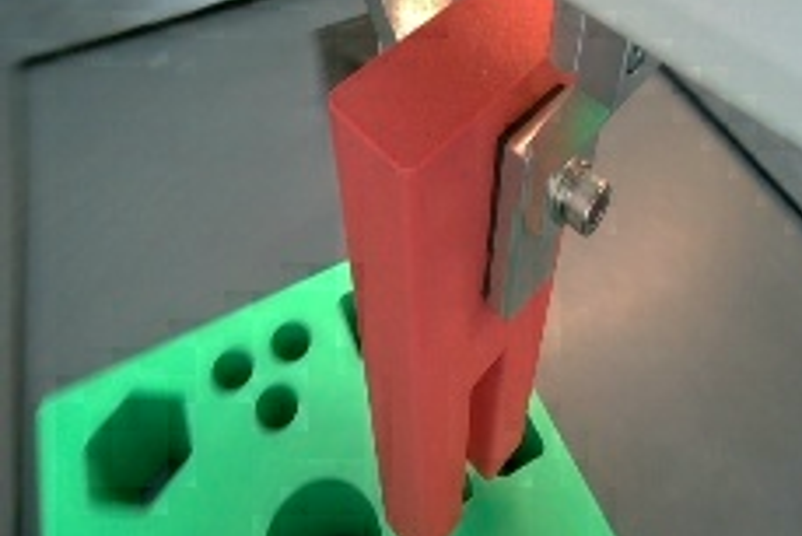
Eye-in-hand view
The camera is 0.284 m above the tabletop.
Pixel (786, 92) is 0.248 m above the tabletop.
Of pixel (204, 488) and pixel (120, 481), pixel (204, 488) is higher.
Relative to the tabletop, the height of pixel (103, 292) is 0.000 m.
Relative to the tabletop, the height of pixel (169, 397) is 0.046 m.
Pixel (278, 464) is 0.049 m above the tabletop.
